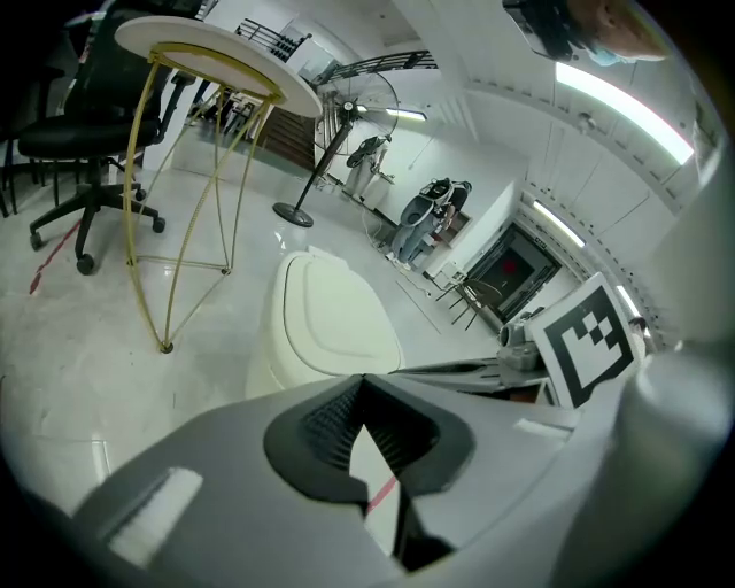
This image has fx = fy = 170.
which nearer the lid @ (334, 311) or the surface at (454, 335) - the lid @ (334, 311)
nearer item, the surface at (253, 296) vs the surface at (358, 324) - the surface at (358, 324)
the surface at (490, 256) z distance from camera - 16 ft
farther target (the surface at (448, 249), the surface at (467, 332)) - the surface at (448, 249)
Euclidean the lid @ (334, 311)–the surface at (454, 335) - 6 ft
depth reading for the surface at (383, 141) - 9 ft
